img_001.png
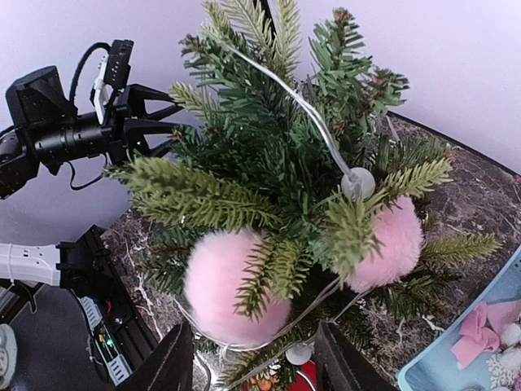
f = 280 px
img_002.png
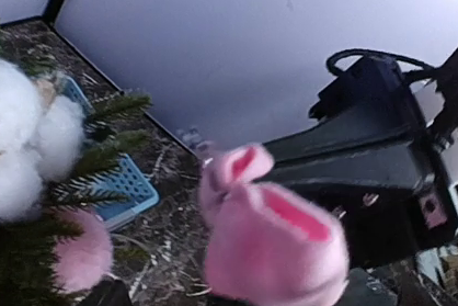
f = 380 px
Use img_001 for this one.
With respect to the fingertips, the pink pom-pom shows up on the right side of the frame.
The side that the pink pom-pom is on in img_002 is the left.
